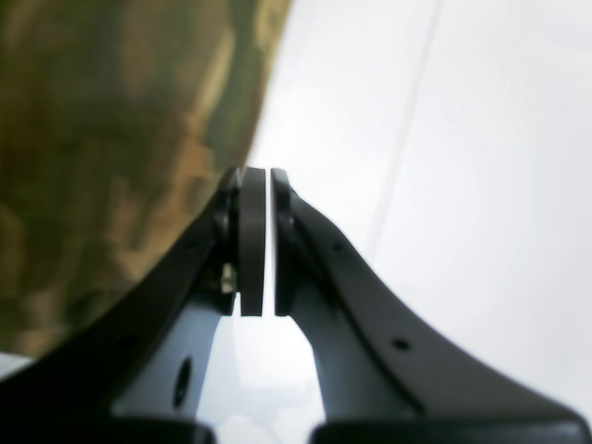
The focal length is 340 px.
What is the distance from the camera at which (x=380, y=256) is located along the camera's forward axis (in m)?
0.218

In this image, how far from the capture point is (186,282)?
0.228ft

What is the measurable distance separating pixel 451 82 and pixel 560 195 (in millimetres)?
118

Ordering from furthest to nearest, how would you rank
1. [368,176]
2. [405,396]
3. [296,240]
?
[368,176] → [296,240] → [405,396]

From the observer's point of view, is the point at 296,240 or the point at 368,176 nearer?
the point at 296,240

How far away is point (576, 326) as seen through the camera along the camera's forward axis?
271 mm

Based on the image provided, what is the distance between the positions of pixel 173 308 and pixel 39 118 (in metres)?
0.163

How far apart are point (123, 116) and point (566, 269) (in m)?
0.317

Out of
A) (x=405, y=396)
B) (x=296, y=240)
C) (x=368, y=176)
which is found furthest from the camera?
(x=368, y=176)

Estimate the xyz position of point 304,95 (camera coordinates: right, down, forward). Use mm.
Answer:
(5, -76, 204)

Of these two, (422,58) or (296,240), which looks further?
(422,58)

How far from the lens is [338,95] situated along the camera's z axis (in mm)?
211

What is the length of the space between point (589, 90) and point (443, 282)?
0.192m

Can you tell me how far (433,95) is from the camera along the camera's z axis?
23.2 cm

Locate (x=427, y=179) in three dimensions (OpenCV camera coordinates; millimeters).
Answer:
(84, -28, 230)

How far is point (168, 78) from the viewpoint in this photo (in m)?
0.179

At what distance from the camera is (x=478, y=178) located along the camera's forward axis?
24.2 centimetres

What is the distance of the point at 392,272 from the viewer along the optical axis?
0.221 metres

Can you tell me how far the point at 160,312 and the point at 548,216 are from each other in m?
0.286

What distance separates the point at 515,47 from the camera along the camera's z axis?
0.835 ft

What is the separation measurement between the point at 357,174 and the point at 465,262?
97 millimetres

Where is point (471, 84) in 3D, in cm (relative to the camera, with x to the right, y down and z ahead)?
(11.8, -9.4, 24.2)

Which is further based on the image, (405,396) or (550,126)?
(550,126)
